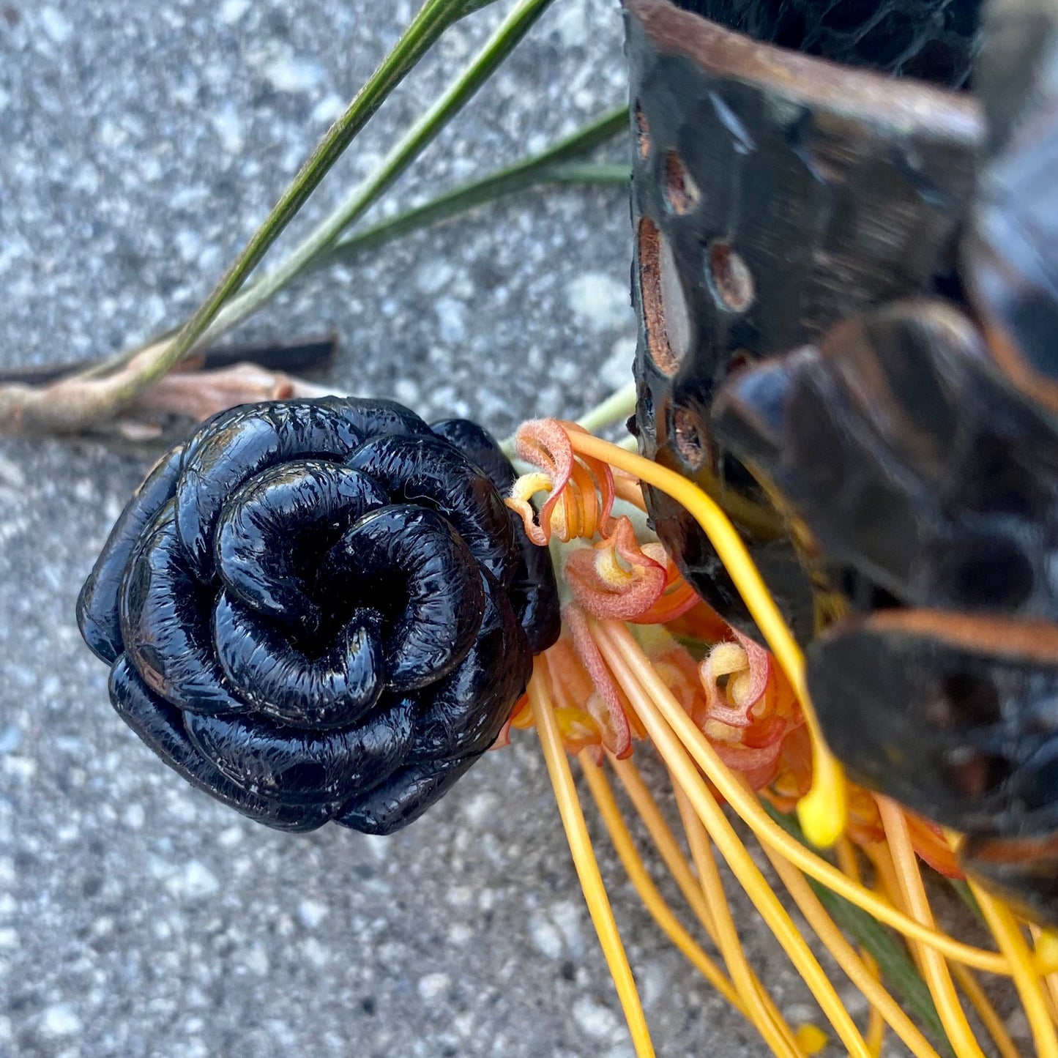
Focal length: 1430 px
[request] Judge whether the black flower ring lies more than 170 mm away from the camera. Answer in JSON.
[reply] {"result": false}
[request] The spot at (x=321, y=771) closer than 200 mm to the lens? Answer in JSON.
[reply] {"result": true}
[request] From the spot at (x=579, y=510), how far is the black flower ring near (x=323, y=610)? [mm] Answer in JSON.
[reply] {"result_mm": 18}
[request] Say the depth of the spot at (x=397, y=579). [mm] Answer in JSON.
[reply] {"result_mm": 86}
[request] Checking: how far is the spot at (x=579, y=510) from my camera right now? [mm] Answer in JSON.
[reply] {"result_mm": 92}
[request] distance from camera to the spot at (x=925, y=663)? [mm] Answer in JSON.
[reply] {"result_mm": 62}
